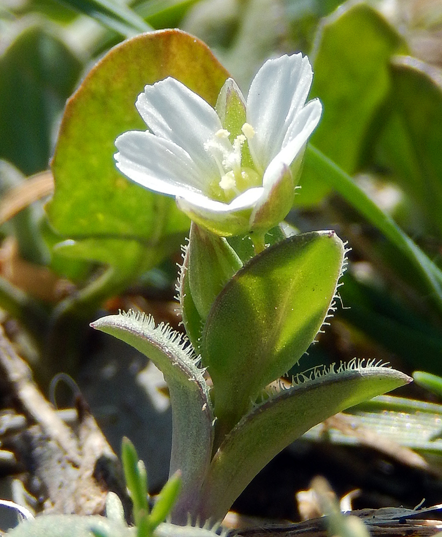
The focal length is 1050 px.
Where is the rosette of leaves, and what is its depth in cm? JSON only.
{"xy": [246, 362], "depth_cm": 4.2}
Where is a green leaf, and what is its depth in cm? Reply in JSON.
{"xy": [107, 120], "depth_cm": 5.0}
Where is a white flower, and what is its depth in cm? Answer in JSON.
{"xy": [223, 155], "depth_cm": 4.3}
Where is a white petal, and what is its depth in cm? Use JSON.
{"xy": [276, 103], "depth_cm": 4.2}
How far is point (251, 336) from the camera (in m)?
0.041
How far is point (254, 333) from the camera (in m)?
0.041
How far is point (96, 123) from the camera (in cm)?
5.0
